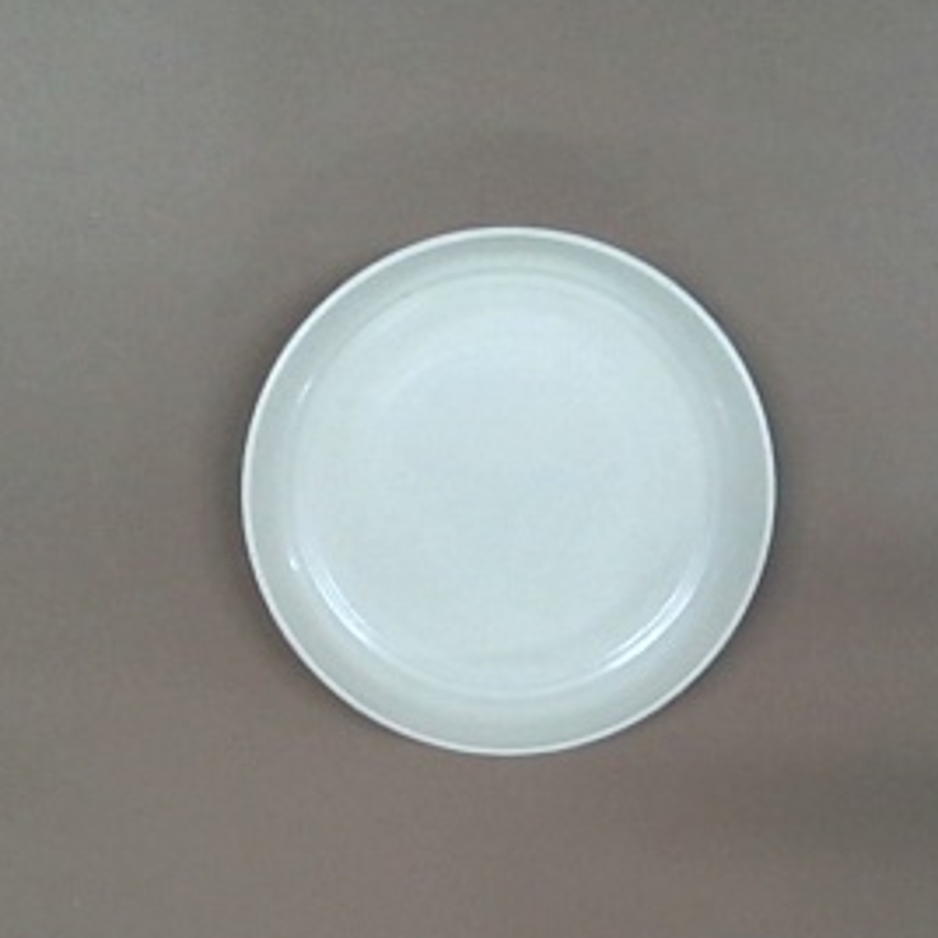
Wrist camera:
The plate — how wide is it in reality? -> 7.8 inches
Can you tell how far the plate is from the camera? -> 20.4 inches
